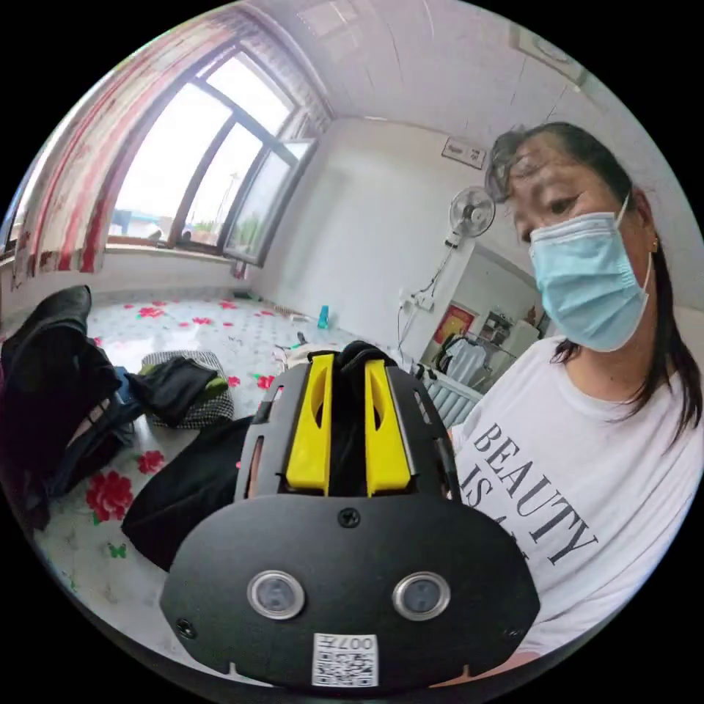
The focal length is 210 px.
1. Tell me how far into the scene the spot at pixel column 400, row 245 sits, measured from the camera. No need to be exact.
Approximately 200 cm
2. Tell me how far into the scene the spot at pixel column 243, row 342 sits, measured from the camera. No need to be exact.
Approximately 133 cm
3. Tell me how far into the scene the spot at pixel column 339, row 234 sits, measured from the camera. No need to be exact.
Approximately 212 cm
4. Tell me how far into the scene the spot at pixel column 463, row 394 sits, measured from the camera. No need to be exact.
Approximately 213 cm
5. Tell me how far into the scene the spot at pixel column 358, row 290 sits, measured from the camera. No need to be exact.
Approximately 226 cm
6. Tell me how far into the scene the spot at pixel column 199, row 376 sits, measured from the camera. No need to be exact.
Approximately 63 cm
